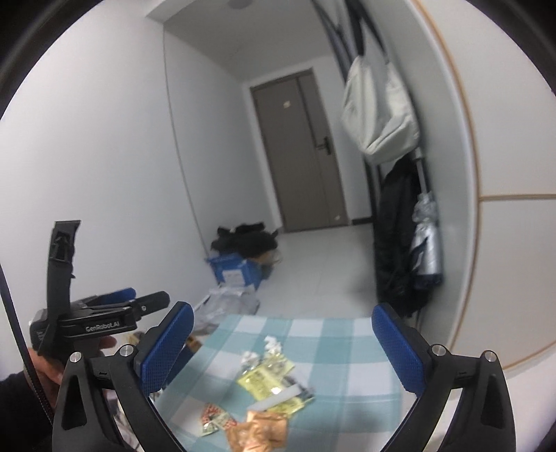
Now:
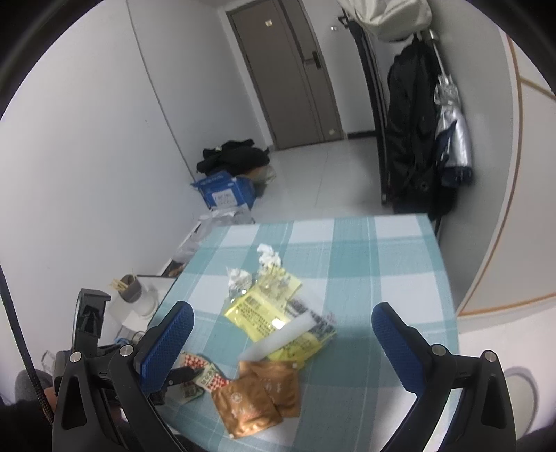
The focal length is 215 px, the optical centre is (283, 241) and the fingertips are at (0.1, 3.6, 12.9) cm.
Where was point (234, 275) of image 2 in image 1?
[247, 355]
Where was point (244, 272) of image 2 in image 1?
[253, 354]
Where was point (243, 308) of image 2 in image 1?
[252, 379]
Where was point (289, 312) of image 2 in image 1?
[284, 383]
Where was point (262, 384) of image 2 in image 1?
[262, 425]
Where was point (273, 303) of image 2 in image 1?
[273, 377]
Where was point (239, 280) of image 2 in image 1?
[250, 360]
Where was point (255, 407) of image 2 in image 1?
[256, 440]
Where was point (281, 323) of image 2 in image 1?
[278, 390]
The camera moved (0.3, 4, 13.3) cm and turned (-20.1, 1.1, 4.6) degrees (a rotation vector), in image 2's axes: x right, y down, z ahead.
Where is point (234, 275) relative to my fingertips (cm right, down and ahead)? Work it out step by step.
Match in image 1: (247, 355)
Lens distortion: too large to triangulate
Depth ≈ 29.4 cm
Right of the camera ≈ -6.9 cm
Down from the camera ≈ 4.8 cm
From the fingertips = (right, down, depth) − fingertips = (-6.9, 4.8, 29.4) − (0.1, 3.6, 12.9) = (-7.0, 1.2, 16.5) cm
Is that point where the fingertips would close? no
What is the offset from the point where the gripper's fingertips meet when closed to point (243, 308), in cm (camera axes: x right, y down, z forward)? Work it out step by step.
Match in image 1: (252, 379)
Lens distortion: too large to triangulate
Depth ≈ 25.9 cm
Right of the camera ≈ -5.1 cm
Down from the camera ≈ 8.6 cm
From the fingertips = (right, down, depth) − fingertips = (-5.1, 8.6, 25.9) − (0.1, 3.6, 12.9) = (-5.2, 5.0, 13.0) cm
Is that point where the fingertips would close? no
